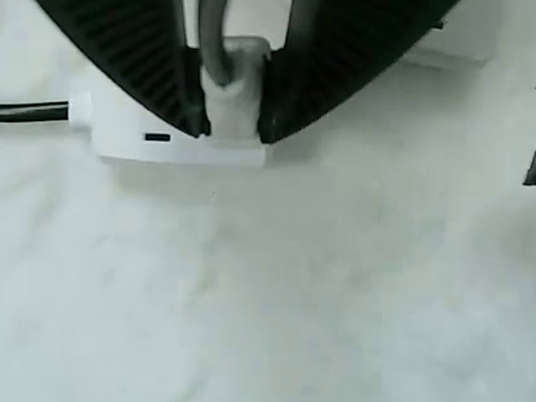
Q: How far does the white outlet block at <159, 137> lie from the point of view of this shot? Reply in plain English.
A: Depth: 169 mm.
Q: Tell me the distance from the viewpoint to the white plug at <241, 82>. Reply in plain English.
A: The depth is 126 mm.
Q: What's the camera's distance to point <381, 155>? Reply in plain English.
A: About 192 mm from the camera.
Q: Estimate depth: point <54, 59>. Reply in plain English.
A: 169 mm, roughly.
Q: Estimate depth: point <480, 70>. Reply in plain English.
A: I'd estimate 189 mm.
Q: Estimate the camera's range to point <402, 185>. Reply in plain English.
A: Approximately 196 mm.
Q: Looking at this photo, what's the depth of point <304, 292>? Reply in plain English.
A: Roughly 202 mm from the viewpoint.
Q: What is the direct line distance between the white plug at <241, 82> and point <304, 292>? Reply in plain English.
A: 97 mm
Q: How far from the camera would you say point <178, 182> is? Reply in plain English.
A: It's 184 mm away.
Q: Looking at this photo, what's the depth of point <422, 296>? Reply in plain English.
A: Maybe 209 mm.
